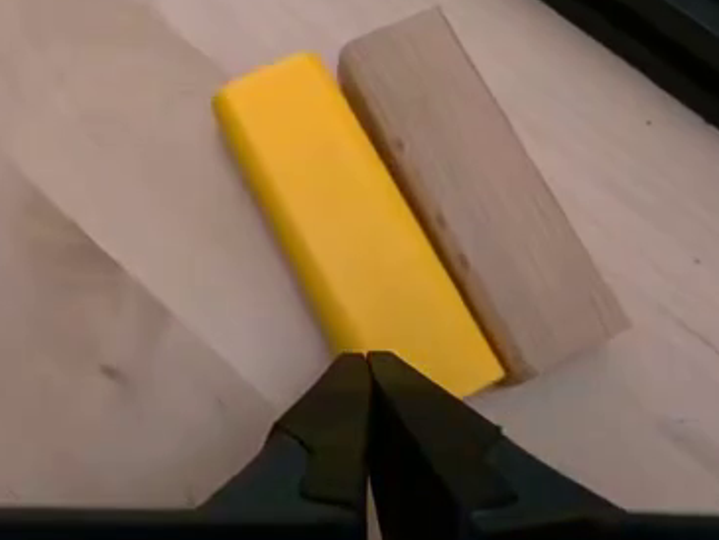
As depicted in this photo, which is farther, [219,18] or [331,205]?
[219,18]

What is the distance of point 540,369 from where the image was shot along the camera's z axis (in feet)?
0.391

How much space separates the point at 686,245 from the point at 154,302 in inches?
4.45

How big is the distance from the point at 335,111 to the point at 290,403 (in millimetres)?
58

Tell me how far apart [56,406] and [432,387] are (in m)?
0.076

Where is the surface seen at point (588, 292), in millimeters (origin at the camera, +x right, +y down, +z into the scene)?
(42, 4, 123)

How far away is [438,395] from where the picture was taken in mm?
86

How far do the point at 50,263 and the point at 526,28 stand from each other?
0.393 feet

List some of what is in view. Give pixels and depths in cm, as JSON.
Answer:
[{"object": "tan block", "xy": [481, 190], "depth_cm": 12.6}, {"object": "yellow block", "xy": [353, 253], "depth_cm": 12.0}]

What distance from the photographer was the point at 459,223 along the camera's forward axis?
0.408ft

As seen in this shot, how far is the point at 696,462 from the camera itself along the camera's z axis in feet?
0.425

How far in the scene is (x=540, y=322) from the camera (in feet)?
0.395

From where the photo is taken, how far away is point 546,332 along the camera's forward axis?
0.394 feet

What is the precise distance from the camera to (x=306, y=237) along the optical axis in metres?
0.120

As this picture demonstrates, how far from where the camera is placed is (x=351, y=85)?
13.3cm

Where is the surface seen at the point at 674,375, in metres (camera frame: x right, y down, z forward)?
(0.063, 0.021, 0.134)

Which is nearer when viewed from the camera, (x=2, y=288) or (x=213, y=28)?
(x=2, y=288)
